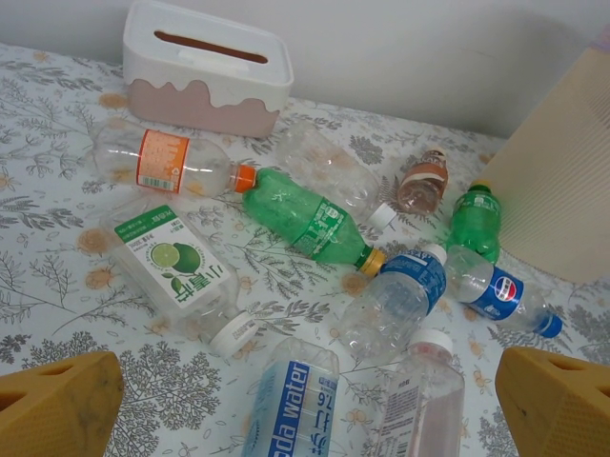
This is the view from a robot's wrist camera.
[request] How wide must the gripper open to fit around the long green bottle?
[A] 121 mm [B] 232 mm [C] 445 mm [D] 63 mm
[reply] [D]
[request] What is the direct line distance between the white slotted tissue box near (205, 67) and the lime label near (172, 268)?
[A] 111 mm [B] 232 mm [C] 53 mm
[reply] [B]
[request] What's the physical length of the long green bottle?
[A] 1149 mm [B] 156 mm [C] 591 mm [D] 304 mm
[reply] [B]
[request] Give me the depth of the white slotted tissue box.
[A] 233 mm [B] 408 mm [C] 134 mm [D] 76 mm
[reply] [B]
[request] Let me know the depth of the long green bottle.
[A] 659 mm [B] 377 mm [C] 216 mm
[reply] [B]
